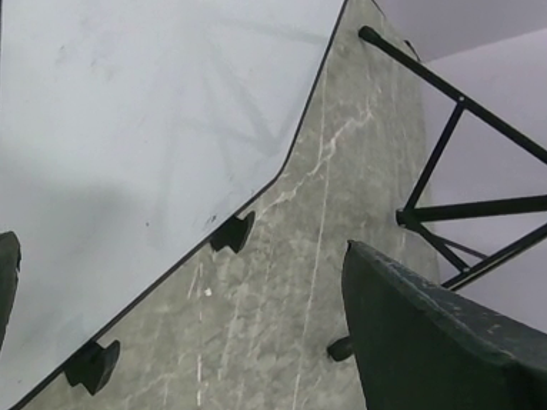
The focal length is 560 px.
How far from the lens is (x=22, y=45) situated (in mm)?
132

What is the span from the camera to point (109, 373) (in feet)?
0.90

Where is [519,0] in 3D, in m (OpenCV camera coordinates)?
(0.367, -0.308, 0.879)

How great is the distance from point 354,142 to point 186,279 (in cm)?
36.2

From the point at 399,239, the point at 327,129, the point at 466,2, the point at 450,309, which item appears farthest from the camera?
the point at 466,2

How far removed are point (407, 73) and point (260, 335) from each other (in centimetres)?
61.9

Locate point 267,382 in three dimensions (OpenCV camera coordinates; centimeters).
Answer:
(-0.6, 13.8, 44.4)

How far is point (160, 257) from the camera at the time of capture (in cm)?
30.1

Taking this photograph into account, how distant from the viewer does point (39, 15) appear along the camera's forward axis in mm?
133

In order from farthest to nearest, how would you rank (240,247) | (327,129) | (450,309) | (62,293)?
1. (327,129)
2. (240,247)
3. (62,293)
4. (450,309)

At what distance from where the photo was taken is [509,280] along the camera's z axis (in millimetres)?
893

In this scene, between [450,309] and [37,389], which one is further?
[37,389]

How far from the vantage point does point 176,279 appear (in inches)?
14.44

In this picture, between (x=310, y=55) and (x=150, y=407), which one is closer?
(x=150, y=407)

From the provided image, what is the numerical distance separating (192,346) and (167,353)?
24mm

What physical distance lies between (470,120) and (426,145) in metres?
0.09

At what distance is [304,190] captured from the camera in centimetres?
54.7

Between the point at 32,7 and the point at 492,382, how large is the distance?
12.4cm

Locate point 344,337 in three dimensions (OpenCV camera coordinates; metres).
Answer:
(0.065, 0.124, 0.540)

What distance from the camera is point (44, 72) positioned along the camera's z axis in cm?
14.5

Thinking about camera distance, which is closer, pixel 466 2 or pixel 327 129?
pixel 327 129

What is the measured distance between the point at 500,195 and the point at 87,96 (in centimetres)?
86.0

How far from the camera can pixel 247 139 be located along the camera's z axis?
0.34 meters
